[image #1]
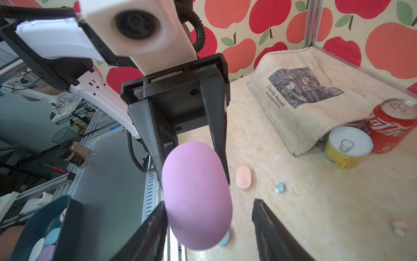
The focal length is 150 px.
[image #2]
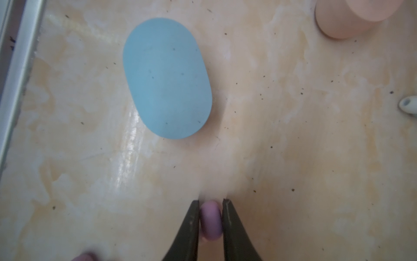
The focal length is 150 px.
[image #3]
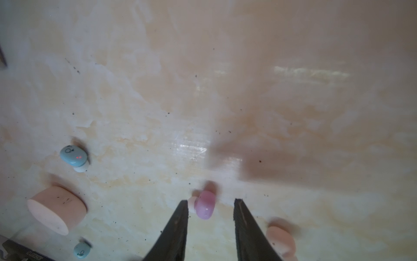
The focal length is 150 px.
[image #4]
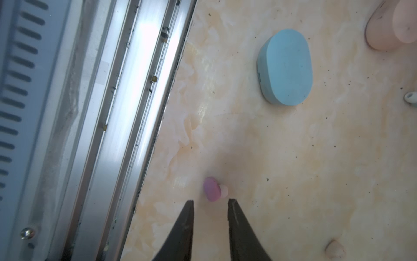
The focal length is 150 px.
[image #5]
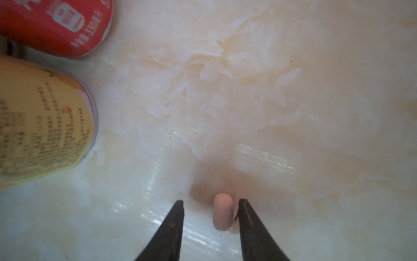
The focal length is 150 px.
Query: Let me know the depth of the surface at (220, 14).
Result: 10.6 centimetres
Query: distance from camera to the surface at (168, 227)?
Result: 7.2 centimetres
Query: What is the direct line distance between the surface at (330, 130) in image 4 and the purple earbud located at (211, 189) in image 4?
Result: 14.6 centimetres
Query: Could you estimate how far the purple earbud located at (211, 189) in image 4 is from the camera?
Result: 13.9 centimetres
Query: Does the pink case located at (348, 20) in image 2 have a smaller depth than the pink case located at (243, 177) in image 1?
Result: Yes
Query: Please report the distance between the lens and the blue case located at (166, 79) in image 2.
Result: 7.3 centimetres
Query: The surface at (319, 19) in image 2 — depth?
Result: 10.1 centimetres
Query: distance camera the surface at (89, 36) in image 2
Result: 9.4 centimetres
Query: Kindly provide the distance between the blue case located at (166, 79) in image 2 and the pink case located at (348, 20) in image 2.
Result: 11.3 centimetres
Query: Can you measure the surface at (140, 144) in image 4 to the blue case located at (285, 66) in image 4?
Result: 14.3 centimetres
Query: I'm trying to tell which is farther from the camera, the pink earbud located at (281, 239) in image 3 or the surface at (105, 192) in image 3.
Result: The surface at (105, 192) in image 3
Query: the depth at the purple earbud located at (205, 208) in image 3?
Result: 11.1 centimetres
